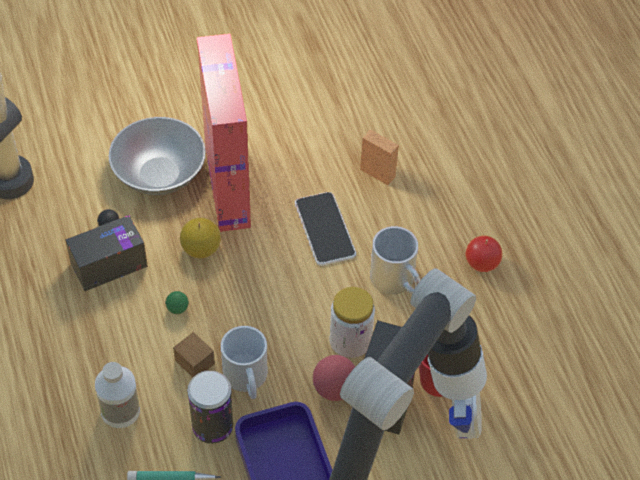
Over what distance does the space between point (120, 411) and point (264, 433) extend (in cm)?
23.0

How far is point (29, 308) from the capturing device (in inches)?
86.82

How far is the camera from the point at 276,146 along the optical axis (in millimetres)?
2431

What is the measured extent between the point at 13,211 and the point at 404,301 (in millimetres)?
716

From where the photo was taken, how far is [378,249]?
2.239 meters

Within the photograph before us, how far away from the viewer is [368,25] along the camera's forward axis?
262.6cm

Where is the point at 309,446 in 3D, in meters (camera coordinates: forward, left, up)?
(2.059, 0.017, -0.326)

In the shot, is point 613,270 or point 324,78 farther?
point 324,78

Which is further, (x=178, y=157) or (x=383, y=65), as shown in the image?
(x=383, y=65)

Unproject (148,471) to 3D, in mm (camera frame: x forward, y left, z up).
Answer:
(2014, 265, -358)

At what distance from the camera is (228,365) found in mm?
2069

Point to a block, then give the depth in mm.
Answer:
[194, 355], 2108 mm

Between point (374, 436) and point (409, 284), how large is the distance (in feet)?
2.330

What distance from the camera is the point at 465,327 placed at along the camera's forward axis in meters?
1.753

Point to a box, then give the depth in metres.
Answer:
(379,157), 2.337 metres

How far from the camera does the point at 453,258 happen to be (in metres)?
2.287

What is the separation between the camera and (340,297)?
6.861 feet

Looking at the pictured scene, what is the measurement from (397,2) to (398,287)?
2.369ft

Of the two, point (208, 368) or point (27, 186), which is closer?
point (208, 368)
